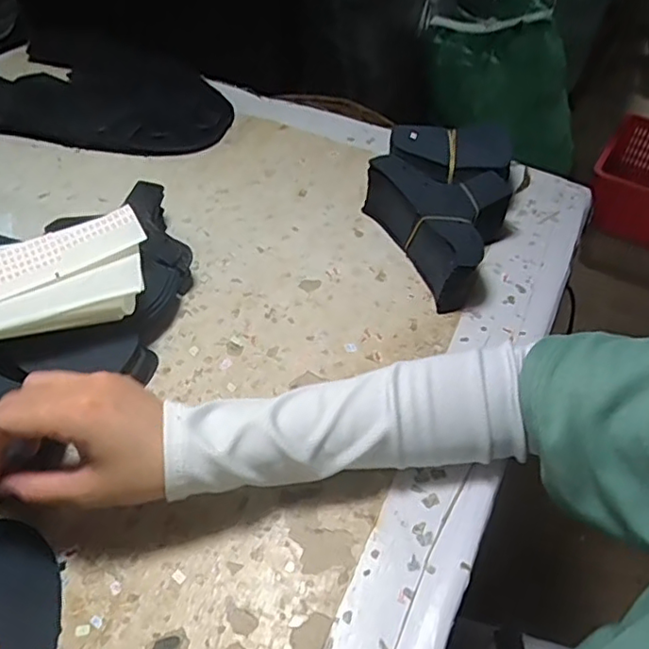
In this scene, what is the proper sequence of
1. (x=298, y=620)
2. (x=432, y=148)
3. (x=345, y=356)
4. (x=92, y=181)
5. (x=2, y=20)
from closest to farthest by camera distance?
1. (x=298, y=620)
2. (x=345, y=356)
3. (x=432, y=148)
4. (x=92, y=181)
5. (x=2, y=20)

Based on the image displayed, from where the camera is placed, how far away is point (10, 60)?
73.3 cm

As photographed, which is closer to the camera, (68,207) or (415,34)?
(68,207)

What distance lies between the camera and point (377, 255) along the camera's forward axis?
537mm

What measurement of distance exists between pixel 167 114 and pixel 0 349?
33.0 cm

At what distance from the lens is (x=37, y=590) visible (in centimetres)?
34.8

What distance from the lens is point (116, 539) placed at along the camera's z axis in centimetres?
37.1

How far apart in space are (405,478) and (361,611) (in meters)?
0.09

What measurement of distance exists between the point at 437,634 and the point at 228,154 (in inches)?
18.84

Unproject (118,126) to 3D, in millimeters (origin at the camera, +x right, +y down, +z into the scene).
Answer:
(-218, -209, 639)

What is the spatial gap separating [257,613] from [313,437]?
0.340ft

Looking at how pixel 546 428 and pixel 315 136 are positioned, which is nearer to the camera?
pixel 546 428

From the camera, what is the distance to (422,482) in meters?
0.40

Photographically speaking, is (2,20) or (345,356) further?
(2,20)

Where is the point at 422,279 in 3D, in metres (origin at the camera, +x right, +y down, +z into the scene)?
(0.083, -0.038, 0.514)

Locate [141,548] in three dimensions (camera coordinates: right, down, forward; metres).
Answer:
(-0.112, 0.137, 0.368)

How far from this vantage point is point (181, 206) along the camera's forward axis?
1.876 ft

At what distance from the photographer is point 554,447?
0.34 meters

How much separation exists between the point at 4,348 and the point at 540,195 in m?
0.49

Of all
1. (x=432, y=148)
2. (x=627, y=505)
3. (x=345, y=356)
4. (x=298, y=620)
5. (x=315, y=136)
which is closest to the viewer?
(x=627, y=505)

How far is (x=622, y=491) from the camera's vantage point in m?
0.31

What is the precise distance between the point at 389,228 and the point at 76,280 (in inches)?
10.68

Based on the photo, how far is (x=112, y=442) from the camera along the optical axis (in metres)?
0.32
